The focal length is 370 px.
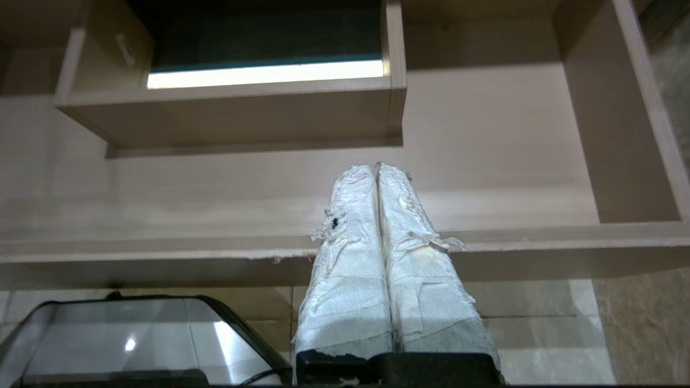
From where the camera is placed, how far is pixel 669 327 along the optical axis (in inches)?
19.12

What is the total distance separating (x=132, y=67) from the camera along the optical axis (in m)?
0.539

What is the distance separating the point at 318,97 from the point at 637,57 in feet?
1.091

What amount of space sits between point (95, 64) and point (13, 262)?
290 mm

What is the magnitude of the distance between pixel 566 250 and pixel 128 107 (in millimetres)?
453

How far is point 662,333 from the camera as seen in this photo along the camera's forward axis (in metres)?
0.497

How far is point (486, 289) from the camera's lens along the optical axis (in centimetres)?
62.7

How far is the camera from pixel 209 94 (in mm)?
398

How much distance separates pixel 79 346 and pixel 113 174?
0.705ft

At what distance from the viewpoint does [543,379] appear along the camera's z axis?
23.56 inches

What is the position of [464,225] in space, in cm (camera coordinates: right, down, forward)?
(14.4, 3.8, 44.2)

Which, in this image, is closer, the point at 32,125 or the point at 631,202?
the point at 631,202

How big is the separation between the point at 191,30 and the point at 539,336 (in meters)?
0.760

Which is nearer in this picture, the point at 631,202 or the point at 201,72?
the point at 631,202

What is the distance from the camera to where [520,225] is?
436 millimetres

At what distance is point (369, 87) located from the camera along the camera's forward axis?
1.287 ft

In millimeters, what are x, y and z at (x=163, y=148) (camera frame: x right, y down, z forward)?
(-244, -61, 494)

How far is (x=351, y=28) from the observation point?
56.5 cm

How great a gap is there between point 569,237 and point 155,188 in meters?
0.462

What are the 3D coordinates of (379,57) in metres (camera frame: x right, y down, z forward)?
(0.052, -0.203, 0.552)

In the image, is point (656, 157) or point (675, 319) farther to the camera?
point (675, 319)
